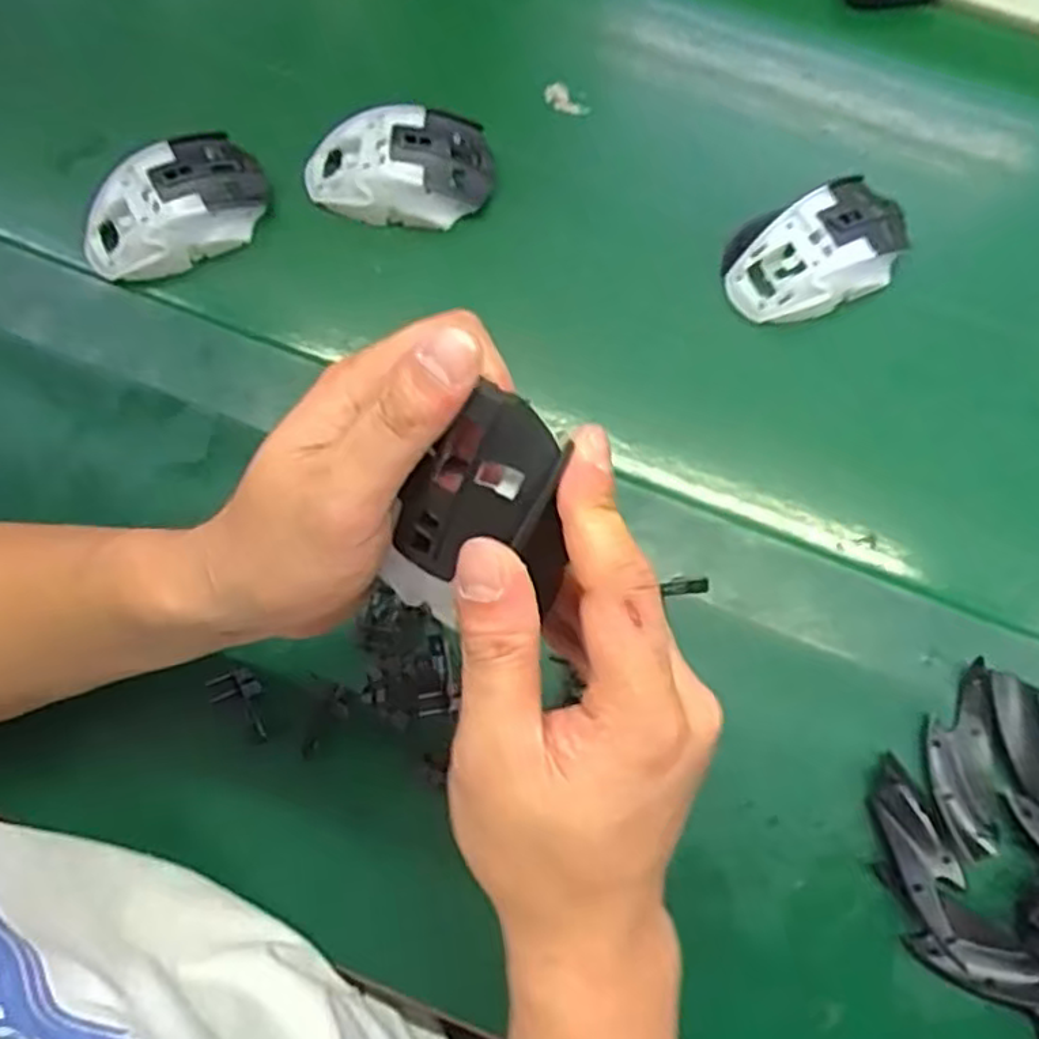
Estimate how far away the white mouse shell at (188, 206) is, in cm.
53.0
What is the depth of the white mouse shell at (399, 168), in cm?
54.0
